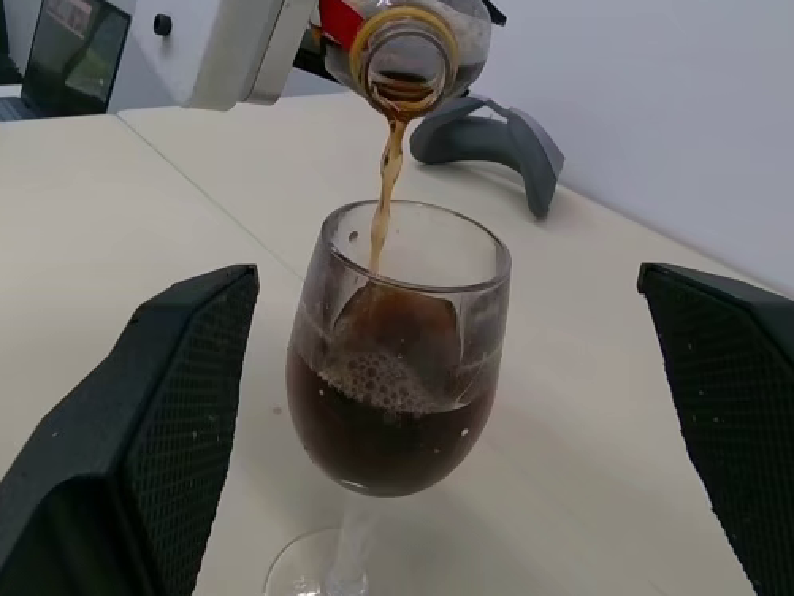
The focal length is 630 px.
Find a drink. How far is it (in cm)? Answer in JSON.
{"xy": [385, 400], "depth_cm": 17.0}
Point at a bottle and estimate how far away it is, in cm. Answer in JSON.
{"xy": [406, 30], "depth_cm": 16.4}
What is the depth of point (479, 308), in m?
0.173
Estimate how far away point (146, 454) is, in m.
0.061
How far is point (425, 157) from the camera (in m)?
0.672
